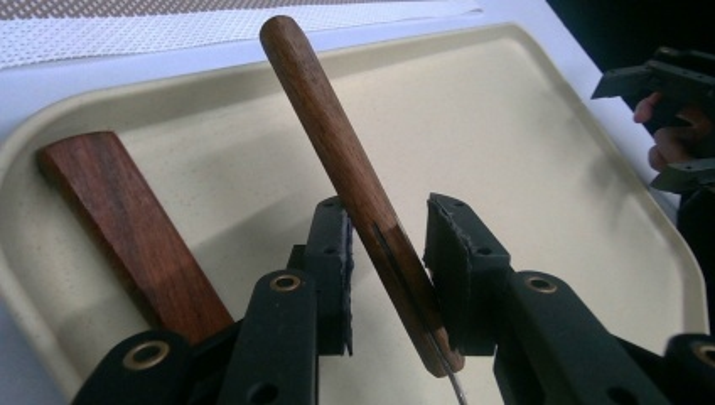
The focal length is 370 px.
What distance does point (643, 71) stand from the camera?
29.9 cm

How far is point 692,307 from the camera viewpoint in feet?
0.911

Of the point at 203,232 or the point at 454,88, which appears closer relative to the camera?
the point at 203,232

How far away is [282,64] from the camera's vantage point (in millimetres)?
82

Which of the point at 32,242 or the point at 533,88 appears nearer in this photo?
the point at 32,242

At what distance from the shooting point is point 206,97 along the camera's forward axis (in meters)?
0.114

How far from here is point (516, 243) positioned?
19.1 centimetres

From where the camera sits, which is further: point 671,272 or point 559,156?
point 671,272

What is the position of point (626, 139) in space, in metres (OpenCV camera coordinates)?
(0.303, -0.072, 0.409)

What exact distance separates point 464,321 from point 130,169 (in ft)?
0.278

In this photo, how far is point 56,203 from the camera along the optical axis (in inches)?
3.29

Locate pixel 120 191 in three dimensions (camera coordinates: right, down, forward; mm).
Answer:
(-56, -3, 85)

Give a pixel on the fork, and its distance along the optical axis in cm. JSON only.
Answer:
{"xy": [371, 194], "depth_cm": 8.5}

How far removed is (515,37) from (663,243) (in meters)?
0.222

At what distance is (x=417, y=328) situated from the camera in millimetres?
87

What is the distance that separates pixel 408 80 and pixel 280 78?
128 millimetres

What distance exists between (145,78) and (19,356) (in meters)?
0.081

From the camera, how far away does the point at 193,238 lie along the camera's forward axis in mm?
100
